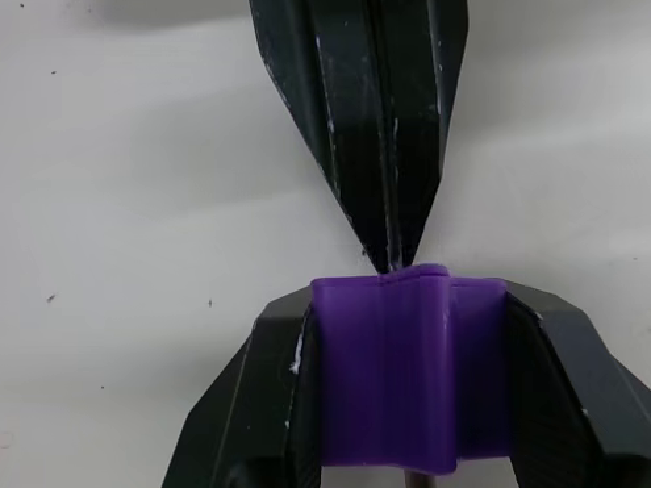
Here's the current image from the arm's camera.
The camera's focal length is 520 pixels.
Operator: Tell me if the purple block at [412, 368] is nearer to the camera than 20 centimetres.
Robot: Yes
Operator: Which sits in front relative to the camera, the surface at [280, 162] or the surface at [420, 291]? Reply in plain English.
Robot: Out of the surface at [280, 162] and the surface at [420, 291], closest to the camera is the surface at [420, 291].
Operator: How far away does the surface at [165, 257] sit from the point where this was shot (cm)? A rough figure will do. Reply in plain English.
Robot: Measured from the camera, the surface at [165, 257] is 11 centimetres away.
Operator: Tell me the distance from the viewpoint to the surface at [429, 40]. Answer in cm. A rough figure will do. Reply in plain English.
Robot: From the lens, the surface at [429, 40] is about 8 centimetres away.
Operator: Relative to the camera, is the surface at [564, 400] nearer than the surface at [397, 257]?
Robot: Yes
Operator: What's the z-distance of the surface at [489, 416] from the camera (cm)? A rough figure will do. Reply in plain English.
Robot: The depth of the surface at [489, 416] is 8 centimetres.
Operator: The surface at [564, 400] from the purple block at [412, 368], distance (cm)? A rough figure will do. Reply in plain English.
Robot: The 3D distance between the surface at [564, 400] and the purple block at [412, 368] comes to 2 centimetres.
